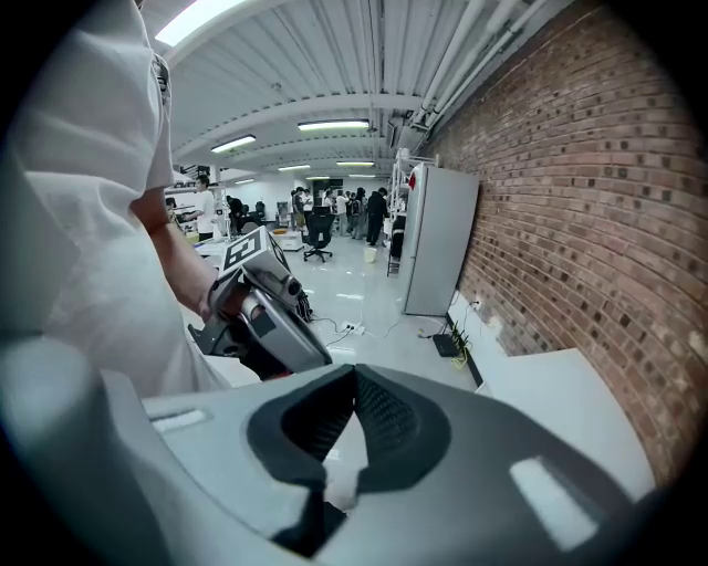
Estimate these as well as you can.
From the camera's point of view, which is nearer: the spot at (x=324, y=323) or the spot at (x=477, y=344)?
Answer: spot at (x=477, y=344)
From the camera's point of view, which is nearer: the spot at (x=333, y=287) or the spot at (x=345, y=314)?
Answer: spot at (x=345, y=314)
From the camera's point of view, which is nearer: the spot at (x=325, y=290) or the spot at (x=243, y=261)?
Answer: spot at (x=243, y=261)
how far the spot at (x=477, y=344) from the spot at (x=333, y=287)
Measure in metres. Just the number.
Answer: 1.83
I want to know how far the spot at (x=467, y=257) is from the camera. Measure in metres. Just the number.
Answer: 1.52
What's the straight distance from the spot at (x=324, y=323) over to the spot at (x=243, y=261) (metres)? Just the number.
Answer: 1.58
